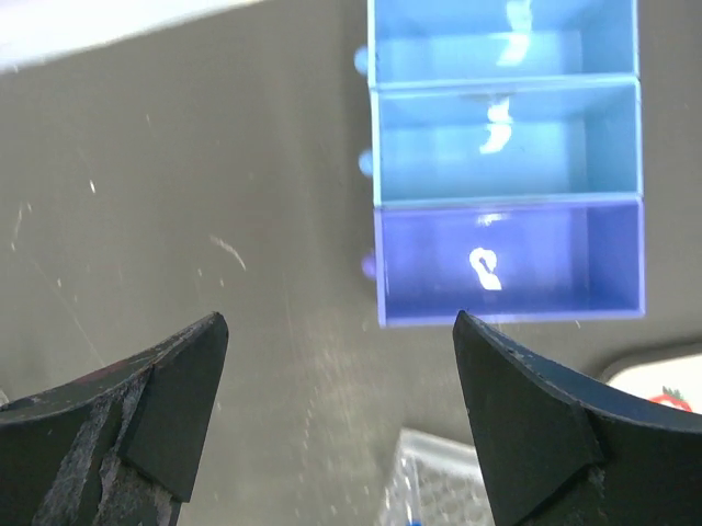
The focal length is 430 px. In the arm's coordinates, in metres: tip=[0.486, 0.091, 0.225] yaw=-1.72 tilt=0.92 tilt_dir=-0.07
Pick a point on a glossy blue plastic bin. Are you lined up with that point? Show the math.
Glossy blue plastic bin: pixel (566, 260)
Spot straight below the gripper: (368, 301)
Error right in the image ≈ 0.156 m
Error up in the image ≈ 0.035 m
Image right, in the arm's axes = (cos(yaw), sin(yaw)) = (cos(-1.72), sin(-1.72)) = (-0.149, -0.989)
Image up, in the arm's axes = (-sin(yaw), cos(yaw)) = (0.989, -0.149)
Move = error right * image right + error up * image up = 0.156 * (-0.149, -0.989) + 0.035 * (0.989, -0.149) = (0.011, -0.159) m
Goal = tip + move = (0.486, 0.091) + (0.011, -0.159) = (0.497, -0.068) m
Distance to move = sqrt(0.011^2 + (-0.159)^2) = 0.159 m
Lined up (within 0.02 m)? 0.159 >= 0.02, so no
